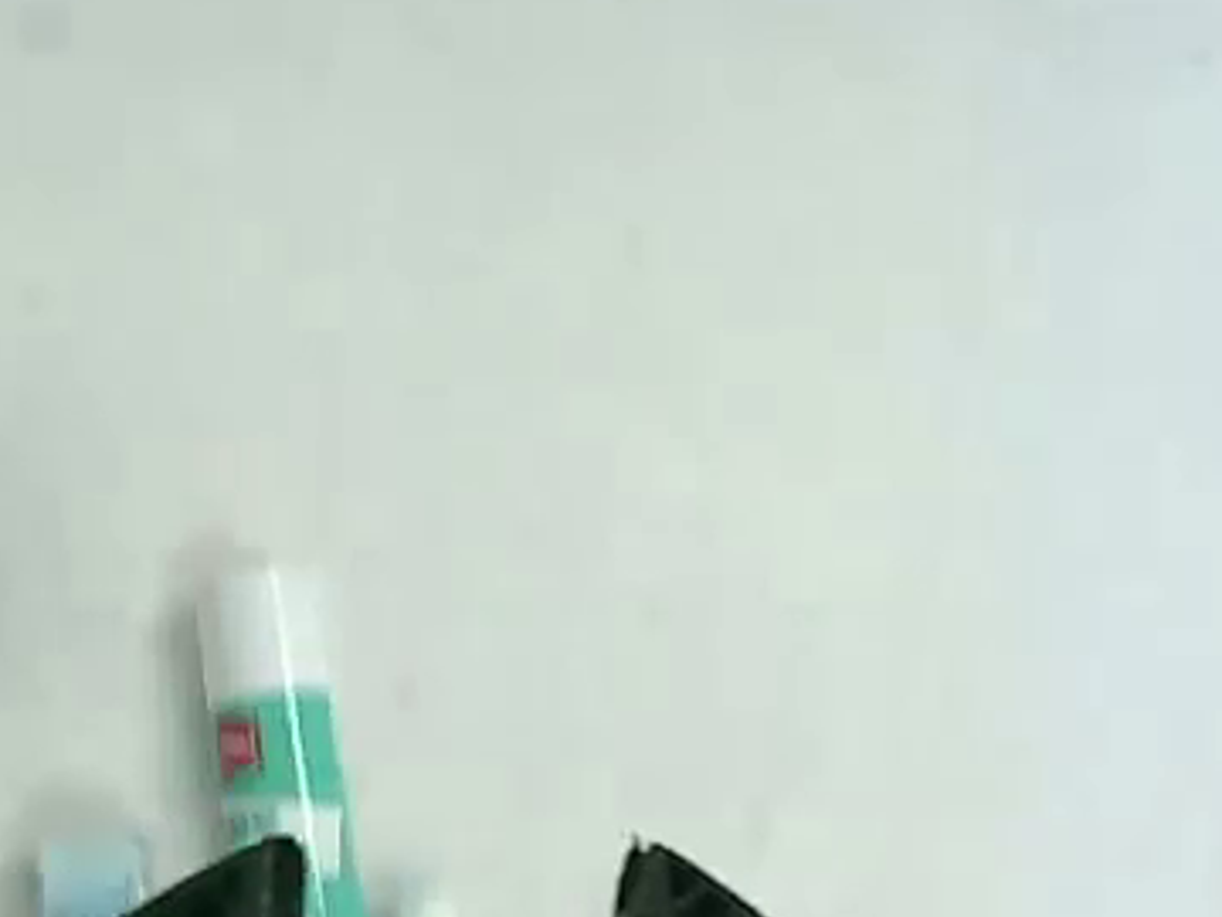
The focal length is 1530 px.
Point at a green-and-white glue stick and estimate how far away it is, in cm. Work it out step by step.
Pixel: (266, 646)
Endpoints: (224, 829), (348, 811)
Apparent size = sqrt((348 - 224)^2 + (829 - 811)^2) = 125 px
Actual size ≈ 2.3 cm
Depth = focal length * actual size / apparent size = 1530 * 2.3 / 125 = 28.2 cm
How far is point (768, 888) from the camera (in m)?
0.303
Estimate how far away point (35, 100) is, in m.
0.309
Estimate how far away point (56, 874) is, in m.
0.273
